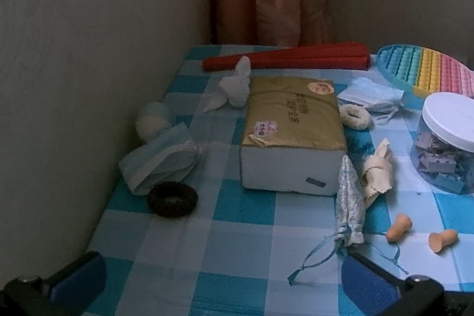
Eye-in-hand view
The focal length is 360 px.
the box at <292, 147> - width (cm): 9
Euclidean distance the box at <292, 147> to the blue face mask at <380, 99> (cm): 20
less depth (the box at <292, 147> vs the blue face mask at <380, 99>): box
